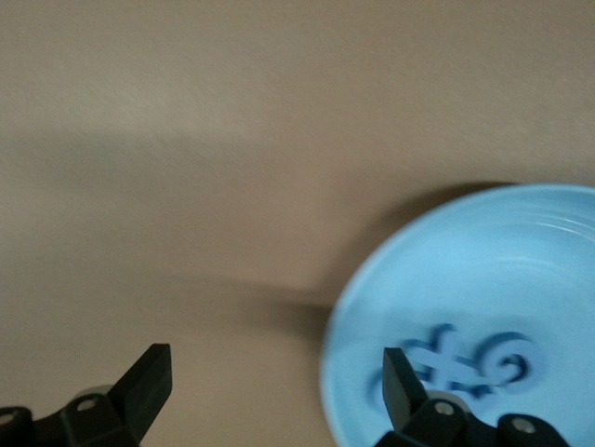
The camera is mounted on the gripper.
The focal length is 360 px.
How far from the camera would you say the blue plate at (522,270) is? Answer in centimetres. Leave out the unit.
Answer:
18.6
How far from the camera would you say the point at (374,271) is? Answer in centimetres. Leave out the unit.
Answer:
18.1
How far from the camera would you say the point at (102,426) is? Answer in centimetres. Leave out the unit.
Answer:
9.3
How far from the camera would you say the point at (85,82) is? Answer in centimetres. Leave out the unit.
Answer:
20.2
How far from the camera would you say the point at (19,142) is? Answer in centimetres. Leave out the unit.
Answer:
21.4
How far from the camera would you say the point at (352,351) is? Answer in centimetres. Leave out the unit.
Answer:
20.1
